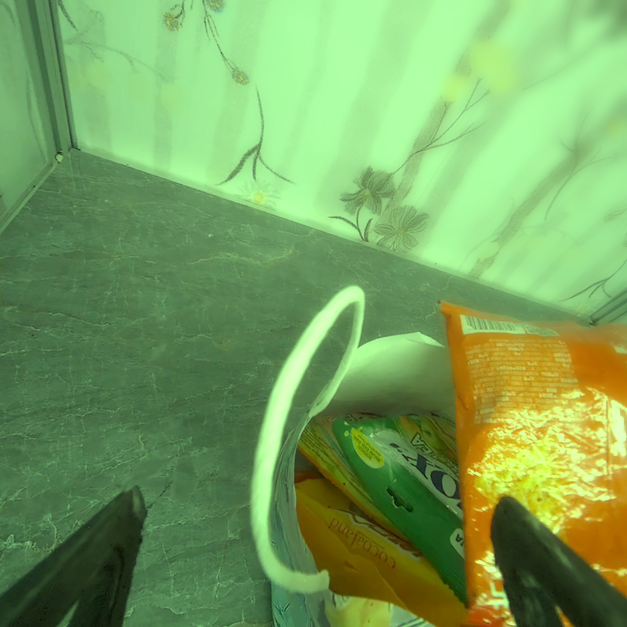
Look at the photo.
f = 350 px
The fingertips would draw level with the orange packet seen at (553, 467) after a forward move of 49 mm.
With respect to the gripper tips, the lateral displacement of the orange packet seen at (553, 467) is 108 mm right.
